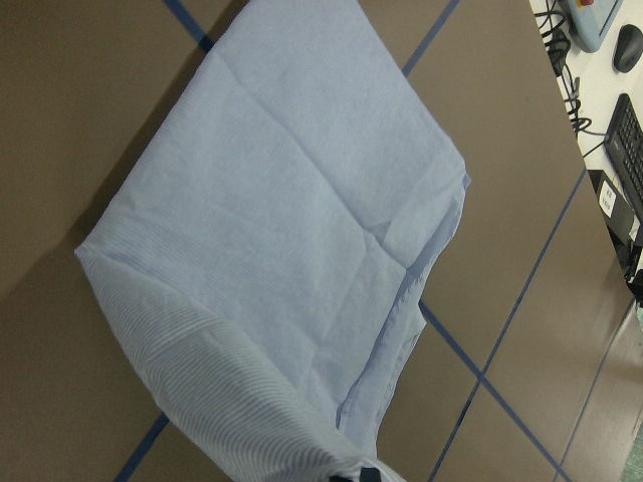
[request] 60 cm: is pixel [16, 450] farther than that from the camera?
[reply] No.
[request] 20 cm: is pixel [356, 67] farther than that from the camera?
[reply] Yes.
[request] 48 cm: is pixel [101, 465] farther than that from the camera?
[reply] No.
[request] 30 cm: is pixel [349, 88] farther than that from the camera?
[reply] Yes.
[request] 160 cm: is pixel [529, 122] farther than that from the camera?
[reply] No.
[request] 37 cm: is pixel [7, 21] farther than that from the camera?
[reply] No.
